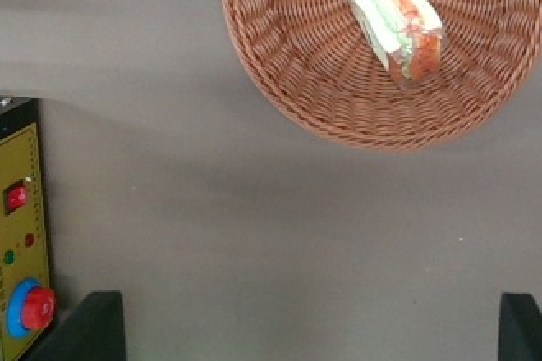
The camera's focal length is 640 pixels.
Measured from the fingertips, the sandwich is 36.7cm away.
